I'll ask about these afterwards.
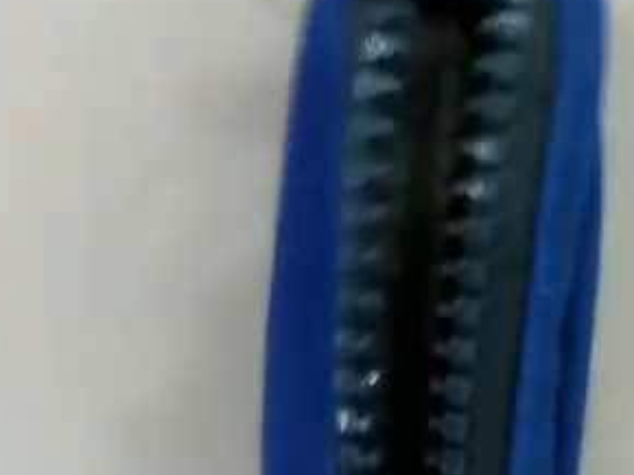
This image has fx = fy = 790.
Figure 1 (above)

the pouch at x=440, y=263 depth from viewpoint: 153 mm
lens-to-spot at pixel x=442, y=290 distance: 154 mm
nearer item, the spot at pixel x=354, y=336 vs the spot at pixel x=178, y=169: the spot at pixel x=354, y=336
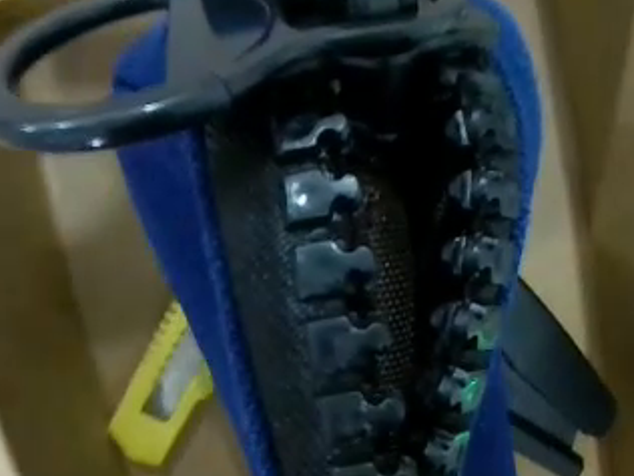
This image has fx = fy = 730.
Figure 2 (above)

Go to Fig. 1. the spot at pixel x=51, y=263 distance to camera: 259 mm
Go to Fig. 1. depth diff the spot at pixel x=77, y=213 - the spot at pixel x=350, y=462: 102 mm
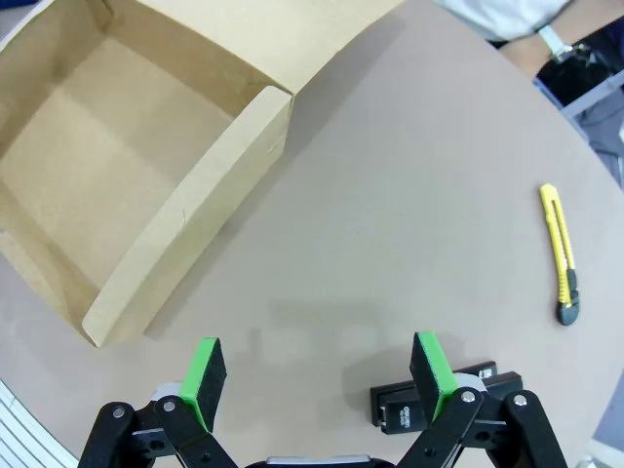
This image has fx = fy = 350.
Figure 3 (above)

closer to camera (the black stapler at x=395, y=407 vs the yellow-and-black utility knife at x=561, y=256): the black stapler
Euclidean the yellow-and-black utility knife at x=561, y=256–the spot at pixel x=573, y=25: 359 mm
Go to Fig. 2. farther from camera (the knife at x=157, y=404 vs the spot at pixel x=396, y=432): the knife at x=157, y=404
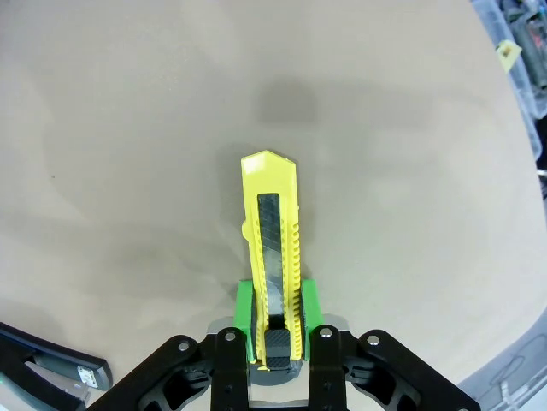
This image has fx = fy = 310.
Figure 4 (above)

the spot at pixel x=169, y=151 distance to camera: 129 mm
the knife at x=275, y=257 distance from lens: 131 mm
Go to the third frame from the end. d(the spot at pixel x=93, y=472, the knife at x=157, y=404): 34 mm
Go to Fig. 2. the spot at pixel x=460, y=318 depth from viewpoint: 79 mm
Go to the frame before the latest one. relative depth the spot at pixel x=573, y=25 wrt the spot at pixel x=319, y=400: 89 mm
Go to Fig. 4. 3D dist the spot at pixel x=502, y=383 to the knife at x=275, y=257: 2688 mm
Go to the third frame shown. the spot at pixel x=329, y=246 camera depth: 272 mm
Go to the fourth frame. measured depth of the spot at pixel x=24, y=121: 116 mm
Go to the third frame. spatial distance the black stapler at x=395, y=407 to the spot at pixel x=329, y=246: 131 mm
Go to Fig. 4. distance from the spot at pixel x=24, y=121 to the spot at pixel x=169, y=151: 85 mm
